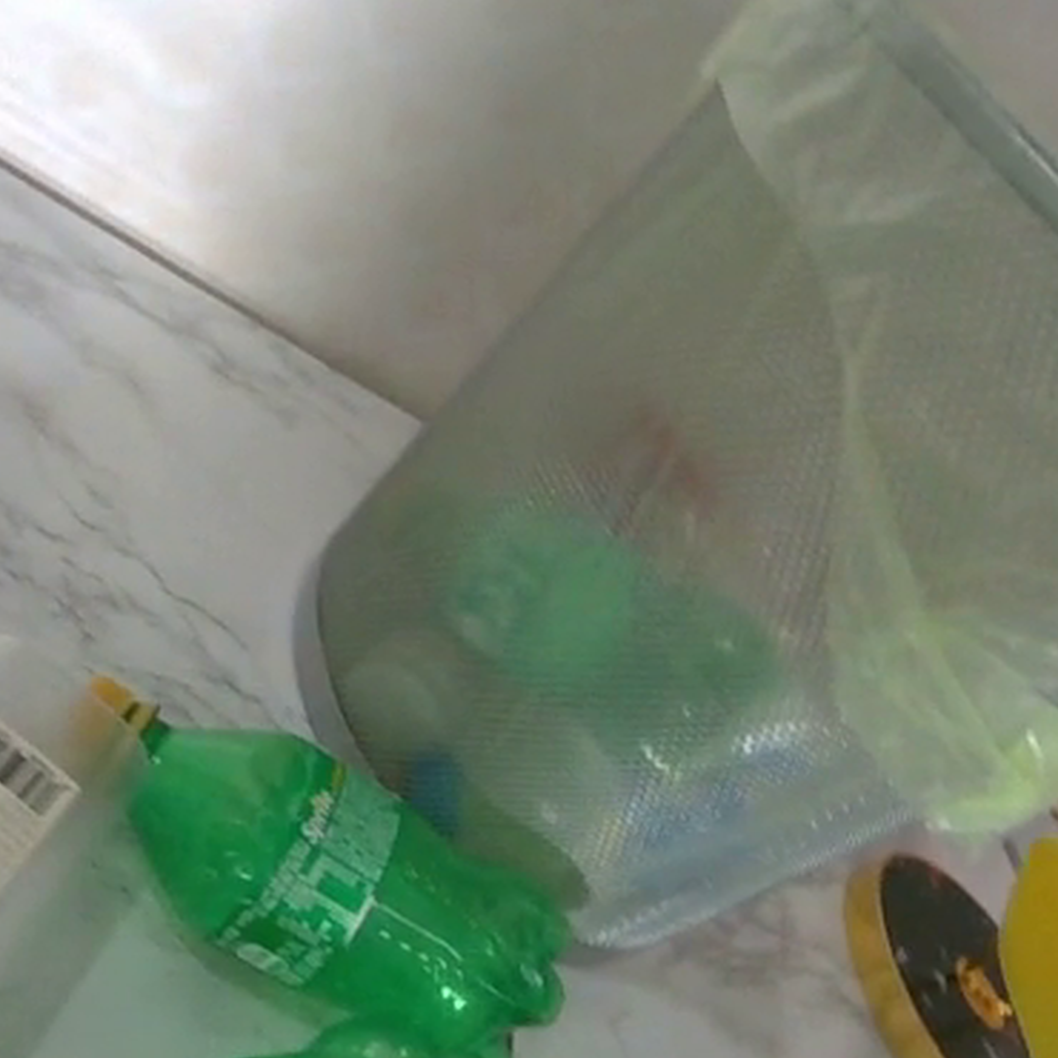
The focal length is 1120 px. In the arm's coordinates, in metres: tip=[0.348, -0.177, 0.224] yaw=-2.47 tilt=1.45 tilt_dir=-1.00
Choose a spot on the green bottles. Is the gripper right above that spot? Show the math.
Green bottles: at (335, 876)
Spot straight below the gripper: below the picture
Gap right in the picture ≈ 0.085 m
Gap up in the picture ≈ 0.119 m
Picture right, in the arm's axes = (cos(yaw), sin(yaw)) = (cos(-2.47), sin(-2.47)) = (-0.783, -0.622)
Picture up, in the arm's axes = (-sin(yaw), cos(yaw)) = (0.622, -0.783)
Move = gap right * picture right + gap up * picture up = 0.085 * (-0.783, -0.622) + 0.119 * (0.622, -0.783) = (0.007, -0.146) m
Goal = tip + move = (0.348, -0.177) + (0.007, -0.146) = (0.355, -0.323) m
Distance to move = sqrt(0.007^2 + (-0.146)^2) = 0.146 m
Lined up (within 0.02 m)? 0.146 >= 0.02, so no
